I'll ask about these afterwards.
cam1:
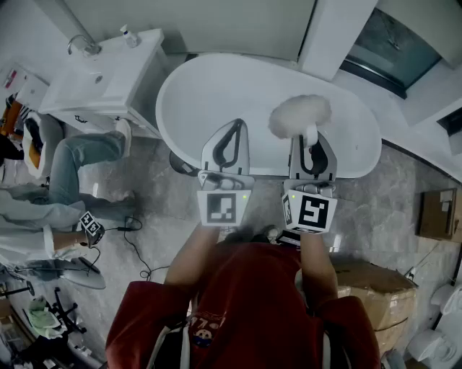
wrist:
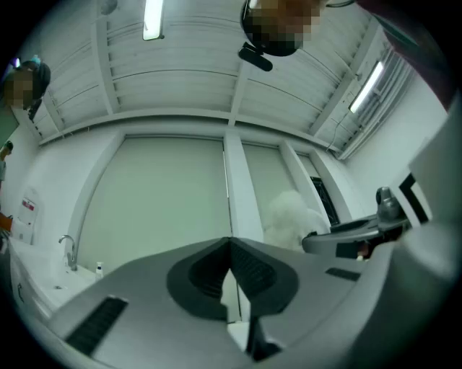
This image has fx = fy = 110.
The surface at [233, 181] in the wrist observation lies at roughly 1.04 m from the camera.
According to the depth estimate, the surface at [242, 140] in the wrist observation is 1.72 m from the camera.
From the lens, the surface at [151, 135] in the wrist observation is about 1.35 m away.
